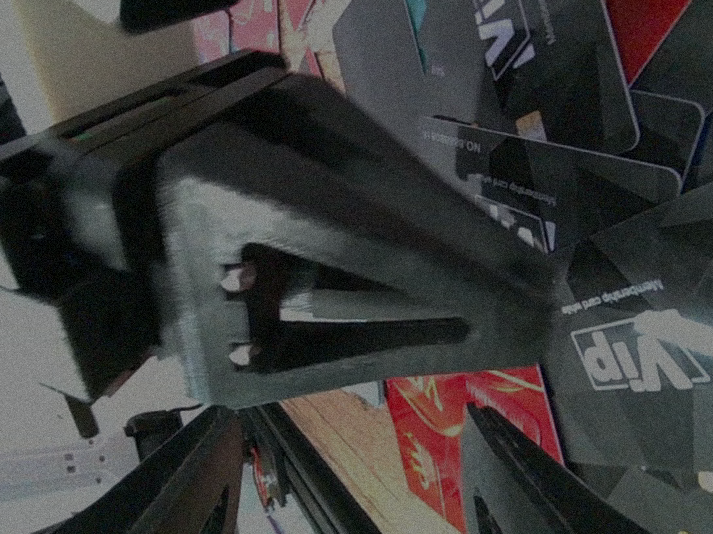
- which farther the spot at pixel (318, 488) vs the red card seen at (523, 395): the spot at pixel (318, 488)
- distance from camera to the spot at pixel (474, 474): 0.09 m
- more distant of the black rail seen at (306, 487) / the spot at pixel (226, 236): the black rail seen at (306, 487)
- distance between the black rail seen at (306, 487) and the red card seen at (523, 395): 0.33 m
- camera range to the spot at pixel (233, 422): 0.09 m
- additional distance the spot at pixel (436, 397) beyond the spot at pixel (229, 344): 0.09 m
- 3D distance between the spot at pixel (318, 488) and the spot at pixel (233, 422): 0.34 m
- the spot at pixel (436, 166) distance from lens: 0.16 m
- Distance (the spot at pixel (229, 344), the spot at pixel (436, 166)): 0.09 m
